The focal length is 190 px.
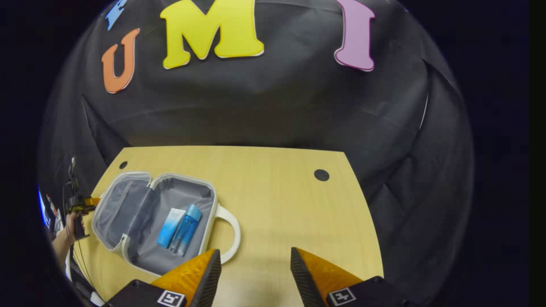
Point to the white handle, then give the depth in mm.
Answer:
(230,231), 413 mm

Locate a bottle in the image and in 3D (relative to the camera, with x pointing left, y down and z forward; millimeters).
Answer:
(185, 230), at (203, 200, 357)

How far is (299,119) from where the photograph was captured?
0.672 metres

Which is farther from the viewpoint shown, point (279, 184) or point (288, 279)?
point (279, 184)

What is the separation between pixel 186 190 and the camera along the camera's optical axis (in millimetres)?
463

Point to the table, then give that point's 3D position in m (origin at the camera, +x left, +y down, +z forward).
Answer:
(289, 219), at (-0.048, 0.208, 0.480)

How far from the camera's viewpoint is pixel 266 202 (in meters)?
0.524

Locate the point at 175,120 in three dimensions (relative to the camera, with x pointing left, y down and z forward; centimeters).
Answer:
(38.6, -16.2, 65.6)

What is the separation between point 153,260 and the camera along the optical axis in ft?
0.915

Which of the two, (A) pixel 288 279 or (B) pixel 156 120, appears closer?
(A) pixel 288 279

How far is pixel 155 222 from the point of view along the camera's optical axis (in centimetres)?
37.2

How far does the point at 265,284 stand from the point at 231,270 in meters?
0.090

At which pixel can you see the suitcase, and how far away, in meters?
[157, 219], 0.383 meters

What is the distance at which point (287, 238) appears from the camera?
0.426 m

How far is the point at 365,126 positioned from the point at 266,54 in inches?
19.25

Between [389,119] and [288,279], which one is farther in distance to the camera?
[389,119]

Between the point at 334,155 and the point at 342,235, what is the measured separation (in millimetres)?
391

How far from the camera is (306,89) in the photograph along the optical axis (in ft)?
1.918

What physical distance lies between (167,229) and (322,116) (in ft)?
2.120

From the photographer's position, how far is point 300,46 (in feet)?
1.572

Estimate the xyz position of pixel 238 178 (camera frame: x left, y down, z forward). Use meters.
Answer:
(0.115, 0.093, 0.603)
